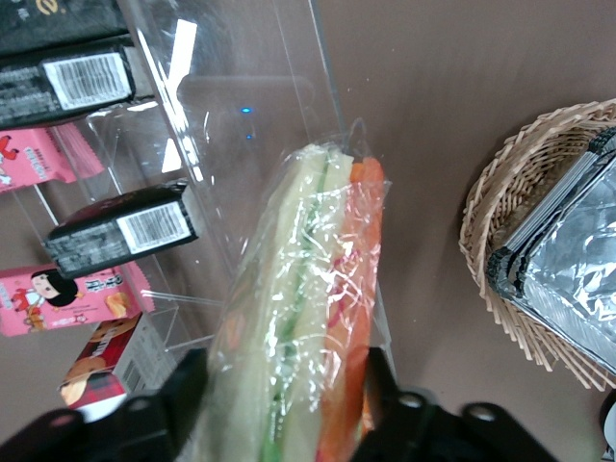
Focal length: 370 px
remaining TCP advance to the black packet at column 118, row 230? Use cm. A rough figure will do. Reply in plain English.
Approx. 4 centimeters.
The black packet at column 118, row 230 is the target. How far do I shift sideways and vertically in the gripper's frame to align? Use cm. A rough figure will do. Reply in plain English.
You'd move 9 centimeters left and 5 centimeters up.
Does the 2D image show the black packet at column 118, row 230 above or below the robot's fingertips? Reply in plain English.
In the 2D image, the black packet at column 118, row 230 is above the robot's fingertips.
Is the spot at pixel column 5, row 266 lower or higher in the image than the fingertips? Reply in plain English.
In the image, the spot at pixel column 5, row 266 appears higher than the fingertips.
